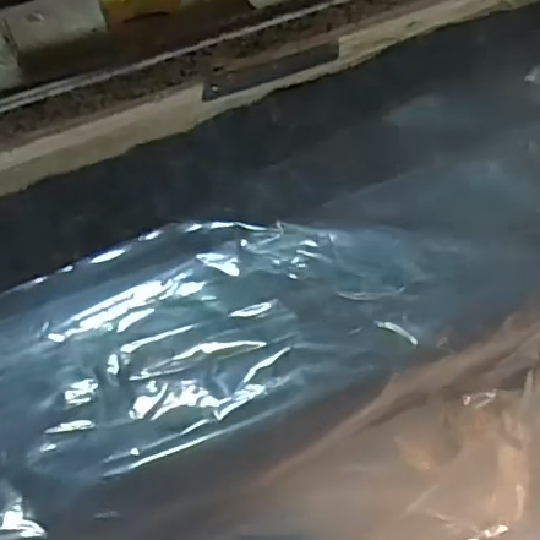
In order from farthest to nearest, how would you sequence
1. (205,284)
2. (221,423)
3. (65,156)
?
1. (65,156)
2. (205,284)
3. (221,423)

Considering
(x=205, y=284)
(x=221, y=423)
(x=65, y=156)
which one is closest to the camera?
(x=221, y=423)

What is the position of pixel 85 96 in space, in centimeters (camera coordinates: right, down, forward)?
(-10.7, -10.0, 39.9)

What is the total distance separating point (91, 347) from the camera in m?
0.334

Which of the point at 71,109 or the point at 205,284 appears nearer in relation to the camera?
the point at 205,284

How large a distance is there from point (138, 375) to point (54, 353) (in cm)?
4.4

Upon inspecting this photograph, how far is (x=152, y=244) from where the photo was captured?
366 mm

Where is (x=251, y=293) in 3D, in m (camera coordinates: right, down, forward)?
(-0.009, 0.012, 0.349)

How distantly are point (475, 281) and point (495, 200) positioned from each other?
0.178 ft

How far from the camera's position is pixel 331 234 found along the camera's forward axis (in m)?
0.368

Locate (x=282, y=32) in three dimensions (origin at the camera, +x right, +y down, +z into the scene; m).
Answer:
(0.008, -0.149, 0.432)

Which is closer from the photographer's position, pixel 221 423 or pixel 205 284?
pixel 221 423

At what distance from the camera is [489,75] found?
16.51 inches

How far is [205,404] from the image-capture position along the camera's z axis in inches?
12.49

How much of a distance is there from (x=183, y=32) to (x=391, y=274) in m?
0.195

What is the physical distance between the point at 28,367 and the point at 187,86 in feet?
0.663

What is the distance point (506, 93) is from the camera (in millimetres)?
409

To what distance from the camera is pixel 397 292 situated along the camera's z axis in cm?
34.9

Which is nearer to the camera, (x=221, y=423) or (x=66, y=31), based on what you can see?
(x=221, y=423)

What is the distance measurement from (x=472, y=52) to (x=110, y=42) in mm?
224

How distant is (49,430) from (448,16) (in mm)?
363

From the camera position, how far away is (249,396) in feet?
1.051

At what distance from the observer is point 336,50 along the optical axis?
448 millimetres
